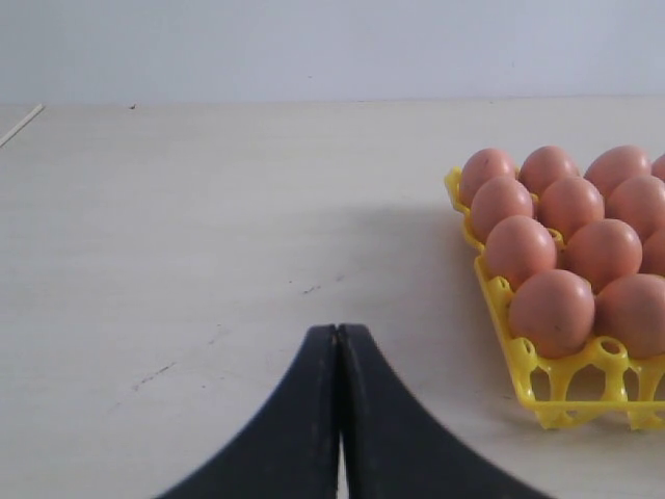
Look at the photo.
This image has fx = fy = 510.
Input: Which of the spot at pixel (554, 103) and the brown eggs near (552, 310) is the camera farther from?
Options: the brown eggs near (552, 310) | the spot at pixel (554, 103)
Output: the spot at pixel (554, 103)
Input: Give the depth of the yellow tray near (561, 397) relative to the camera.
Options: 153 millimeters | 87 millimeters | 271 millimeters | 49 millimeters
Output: 271 millimeters
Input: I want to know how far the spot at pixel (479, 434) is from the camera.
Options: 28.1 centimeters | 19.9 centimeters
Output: 28.1 centimeters
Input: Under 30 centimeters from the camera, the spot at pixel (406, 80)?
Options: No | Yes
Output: No
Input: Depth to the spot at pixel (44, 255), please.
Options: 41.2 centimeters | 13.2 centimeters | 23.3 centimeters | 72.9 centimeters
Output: 41.2 centimeters
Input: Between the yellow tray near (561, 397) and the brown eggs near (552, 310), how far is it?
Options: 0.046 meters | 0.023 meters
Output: 0.046 meters
